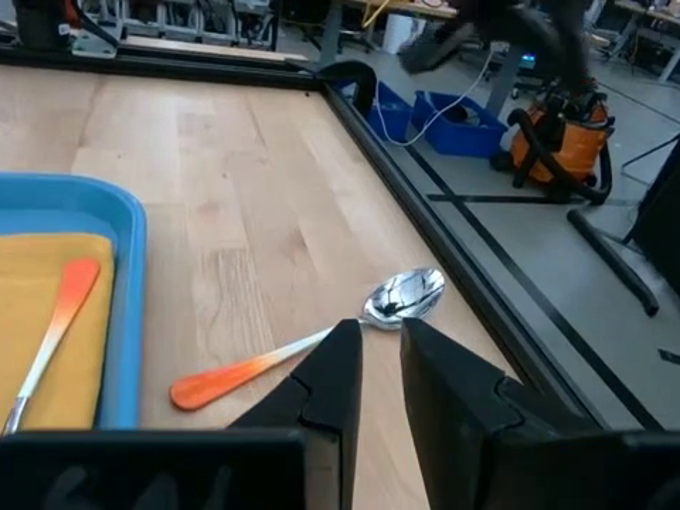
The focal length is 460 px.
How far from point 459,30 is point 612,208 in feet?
8.842

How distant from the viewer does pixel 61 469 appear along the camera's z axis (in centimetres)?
3.5

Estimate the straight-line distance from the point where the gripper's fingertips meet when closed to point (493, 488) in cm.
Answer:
5.3

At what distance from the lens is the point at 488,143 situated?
2.805 m

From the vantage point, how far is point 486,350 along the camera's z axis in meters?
0.325

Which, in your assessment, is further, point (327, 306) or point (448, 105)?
point (448, 105)

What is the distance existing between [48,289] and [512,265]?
189.9 cm

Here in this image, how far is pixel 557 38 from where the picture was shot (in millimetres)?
291

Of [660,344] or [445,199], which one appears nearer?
[660,344]

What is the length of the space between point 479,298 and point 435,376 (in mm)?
289

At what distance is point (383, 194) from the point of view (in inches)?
18.59

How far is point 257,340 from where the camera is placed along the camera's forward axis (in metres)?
0.291

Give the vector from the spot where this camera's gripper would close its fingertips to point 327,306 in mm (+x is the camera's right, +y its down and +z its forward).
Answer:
(-18, 18, 219)

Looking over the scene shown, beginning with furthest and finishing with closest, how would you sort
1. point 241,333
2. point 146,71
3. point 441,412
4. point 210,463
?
point 146,71
point 241,333
point 441,412
point 210,463

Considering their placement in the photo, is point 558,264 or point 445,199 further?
point 445,199

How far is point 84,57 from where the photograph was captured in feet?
1.864

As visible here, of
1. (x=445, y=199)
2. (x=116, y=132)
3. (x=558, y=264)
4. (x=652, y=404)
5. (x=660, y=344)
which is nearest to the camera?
(x=116, y=132)

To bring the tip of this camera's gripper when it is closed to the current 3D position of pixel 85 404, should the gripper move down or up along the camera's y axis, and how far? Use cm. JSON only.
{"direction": "down", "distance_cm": 5.5}

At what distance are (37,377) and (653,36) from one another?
18.483 feet

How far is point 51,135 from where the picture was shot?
1.448 feet

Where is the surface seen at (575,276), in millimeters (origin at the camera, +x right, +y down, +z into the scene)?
(1012, 95, 1974)

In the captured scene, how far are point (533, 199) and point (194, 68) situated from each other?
7.493 ft

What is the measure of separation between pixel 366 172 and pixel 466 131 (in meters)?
2.422

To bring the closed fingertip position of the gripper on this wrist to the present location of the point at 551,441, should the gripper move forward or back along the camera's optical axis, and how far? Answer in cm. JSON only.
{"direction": "back", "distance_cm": 6.3}

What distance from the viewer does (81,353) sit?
246 mm

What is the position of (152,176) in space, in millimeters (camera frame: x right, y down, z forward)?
(-173, -72, 418)

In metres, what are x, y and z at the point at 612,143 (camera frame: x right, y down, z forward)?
(1.946, -0.794, 3.279)
